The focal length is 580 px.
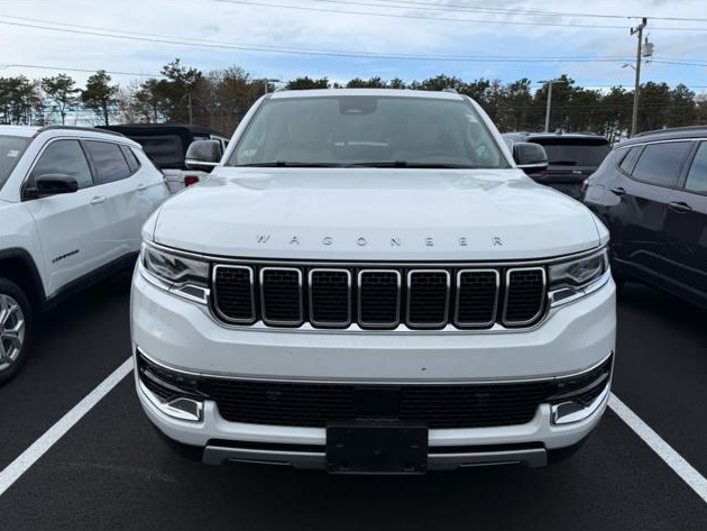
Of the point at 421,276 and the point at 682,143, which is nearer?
the point at 421,276

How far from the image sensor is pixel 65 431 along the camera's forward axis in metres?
3.40

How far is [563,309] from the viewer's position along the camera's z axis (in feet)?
7.36

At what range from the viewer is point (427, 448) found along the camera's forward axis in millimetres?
2126

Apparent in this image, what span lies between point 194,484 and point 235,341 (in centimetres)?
116

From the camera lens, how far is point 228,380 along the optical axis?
2.15 metres

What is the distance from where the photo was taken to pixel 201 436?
7.26ft

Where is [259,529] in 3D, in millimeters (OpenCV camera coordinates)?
(-410, 1155, 2558)

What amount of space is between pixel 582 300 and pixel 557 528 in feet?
3.46

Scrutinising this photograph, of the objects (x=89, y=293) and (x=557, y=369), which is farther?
(x=89, y=293)

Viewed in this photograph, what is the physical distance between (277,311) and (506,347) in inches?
33.3

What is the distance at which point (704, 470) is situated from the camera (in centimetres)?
303

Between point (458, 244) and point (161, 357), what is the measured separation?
1210 millimetres

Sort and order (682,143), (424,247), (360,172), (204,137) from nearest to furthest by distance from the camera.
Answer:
(424,247), (360,172), (682,143), (204,137)

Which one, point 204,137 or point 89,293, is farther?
point 204,137

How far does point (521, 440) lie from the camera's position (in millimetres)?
2192

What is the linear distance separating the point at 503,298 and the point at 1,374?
3.52 m

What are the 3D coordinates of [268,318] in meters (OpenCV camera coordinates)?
(-0.31, 0.20, 2.17)

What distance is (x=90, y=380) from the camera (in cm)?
416

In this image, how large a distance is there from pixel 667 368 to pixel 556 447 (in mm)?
2717

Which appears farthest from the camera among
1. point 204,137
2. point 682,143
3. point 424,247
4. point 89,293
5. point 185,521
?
point 204,137

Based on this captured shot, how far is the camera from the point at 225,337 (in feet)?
7.04

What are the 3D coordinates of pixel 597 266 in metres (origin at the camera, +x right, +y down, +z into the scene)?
(1.00, 0.00, 2.40)
